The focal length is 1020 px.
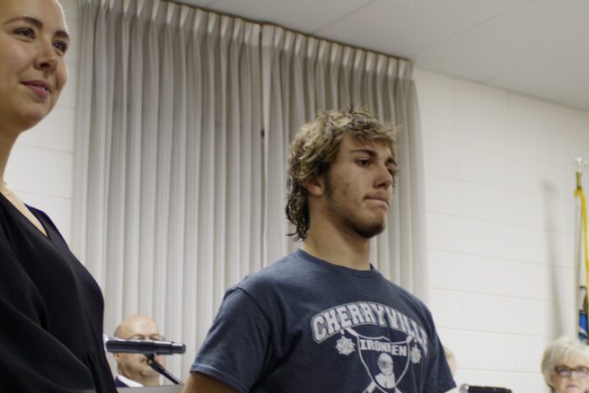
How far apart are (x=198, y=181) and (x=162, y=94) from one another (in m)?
0.46

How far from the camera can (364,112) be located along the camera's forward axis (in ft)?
6.88

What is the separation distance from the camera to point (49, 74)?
3.61 feet

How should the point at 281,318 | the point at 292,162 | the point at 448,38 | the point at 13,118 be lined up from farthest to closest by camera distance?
the point at 448,38
the point at 292,162
the point at 281,318
the point at 13,118

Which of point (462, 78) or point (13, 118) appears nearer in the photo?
point (13, 118)

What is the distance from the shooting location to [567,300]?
6398 millimetres

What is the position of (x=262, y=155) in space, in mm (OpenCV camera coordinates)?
(-165, -211, 5271)

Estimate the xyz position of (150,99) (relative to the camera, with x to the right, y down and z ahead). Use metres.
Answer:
(-0.70, -0.47, 4.94)

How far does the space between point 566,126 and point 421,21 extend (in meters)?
1.81

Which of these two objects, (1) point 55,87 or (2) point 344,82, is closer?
(1) point 55,87

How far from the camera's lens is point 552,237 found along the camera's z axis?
21.2ft

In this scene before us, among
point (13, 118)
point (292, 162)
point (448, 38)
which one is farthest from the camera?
point (448, 38)

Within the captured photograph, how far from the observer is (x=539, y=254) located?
6.37m

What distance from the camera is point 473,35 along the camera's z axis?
18.0 feet

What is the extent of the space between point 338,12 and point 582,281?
2.48 metres

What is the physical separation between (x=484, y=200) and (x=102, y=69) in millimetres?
2565

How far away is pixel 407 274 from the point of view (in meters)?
5.61

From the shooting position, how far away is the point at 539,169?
21.3 ft

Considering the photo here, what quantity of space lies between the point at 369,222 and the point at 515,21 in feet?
12.0

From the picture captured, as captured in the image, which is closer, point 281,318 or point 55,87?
point 55,87

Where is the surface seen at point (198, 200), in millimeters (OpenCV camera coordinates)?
(-468, 20, 4998)

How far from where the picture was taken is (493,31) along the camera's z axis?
5.45 metres

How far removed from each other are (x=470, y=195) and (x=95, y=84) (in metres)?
2.46
